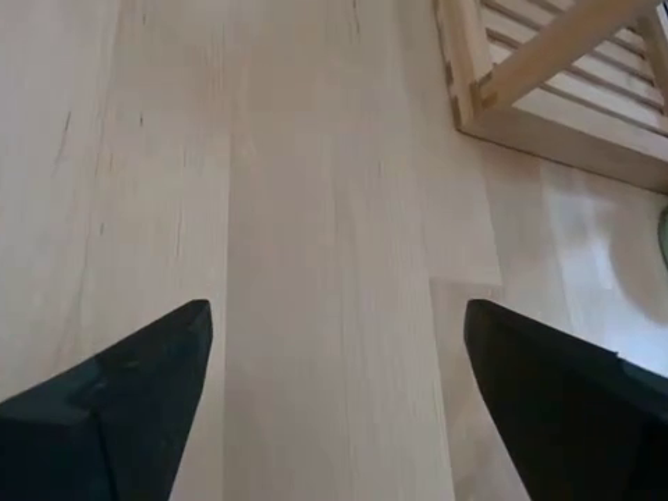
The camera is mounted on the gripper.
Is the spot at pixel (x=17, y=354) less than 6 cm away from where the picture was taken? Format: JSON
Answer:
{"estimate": false}
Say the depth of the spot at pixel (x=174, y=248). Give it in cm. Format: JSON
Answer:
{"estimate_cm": 15.2}
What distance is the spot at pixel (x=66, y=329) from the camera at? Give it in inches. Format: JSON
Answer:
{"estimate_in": 5.0}
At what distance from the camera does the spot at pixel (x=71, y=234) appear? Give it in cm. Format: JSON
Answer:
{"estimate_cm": 13.7}
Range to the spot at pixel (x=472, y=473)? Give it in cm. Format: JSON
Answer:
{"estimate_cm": 18.7}
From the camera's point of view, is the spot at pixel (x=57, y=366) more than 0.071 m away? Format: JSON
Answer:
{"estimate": true}
